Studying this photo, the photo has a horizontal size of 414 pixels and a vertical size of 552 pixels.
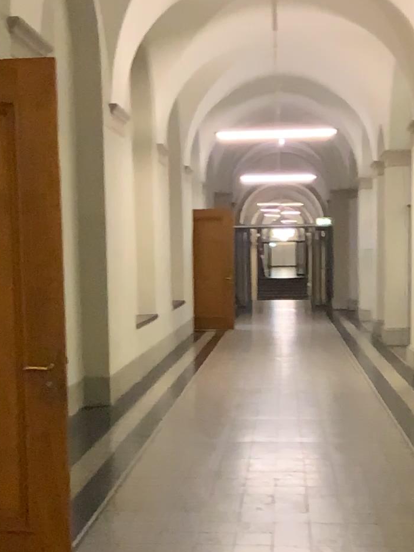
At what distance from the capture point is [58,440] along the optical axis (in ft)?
13.9

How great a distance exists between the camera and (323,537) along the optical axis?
477cm

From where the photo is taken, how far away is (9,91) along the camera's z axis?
4192 mm

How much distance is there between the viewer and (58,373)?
14.0 feet
